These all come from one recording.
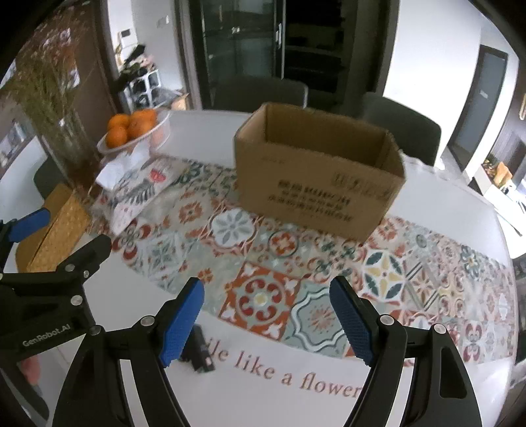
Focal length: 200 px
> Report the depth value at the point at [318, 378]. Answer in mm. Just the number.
209
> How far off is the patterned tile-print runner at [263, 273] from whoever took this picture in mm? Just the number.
302
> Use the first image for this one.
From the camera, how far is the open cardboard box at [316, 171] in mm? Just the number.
243
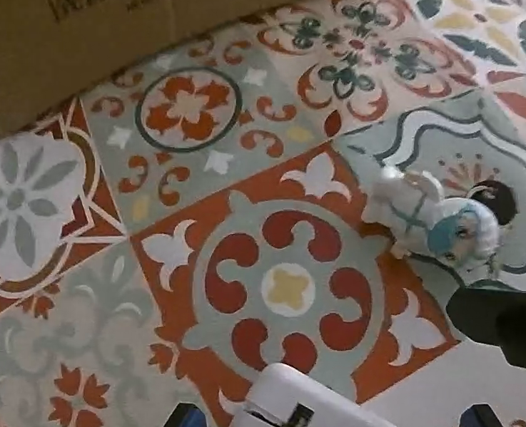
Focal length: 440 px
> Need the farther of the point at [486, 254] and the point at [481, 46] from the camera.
point at [481, 46]
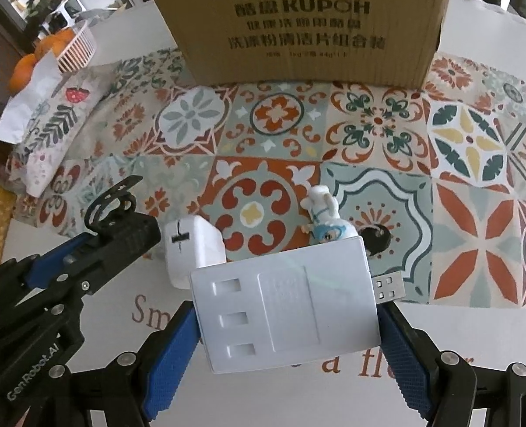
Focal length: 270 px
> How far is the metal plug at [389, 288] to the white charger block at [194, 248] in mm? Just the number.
113
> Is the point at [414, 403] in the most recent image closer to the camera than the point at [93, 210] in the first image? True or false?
true
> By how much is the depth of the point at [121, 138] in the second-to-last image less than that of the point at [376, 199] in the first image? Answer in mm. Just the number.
45
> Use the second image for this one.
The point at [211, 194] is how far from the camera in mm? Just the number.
180
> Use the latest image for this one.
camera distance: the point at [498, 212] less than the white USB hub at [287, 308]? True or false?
false
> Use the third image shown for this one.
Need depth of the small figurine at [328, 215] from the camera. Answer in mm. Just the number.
172
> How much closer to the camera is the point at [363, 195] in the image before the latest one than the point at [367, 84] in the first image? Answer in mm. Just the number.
911
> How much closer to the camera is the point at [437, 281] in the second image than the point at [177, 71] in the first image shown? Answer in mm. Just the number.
1103
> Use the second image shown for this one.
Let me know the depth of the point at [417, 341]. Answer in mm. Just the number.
150
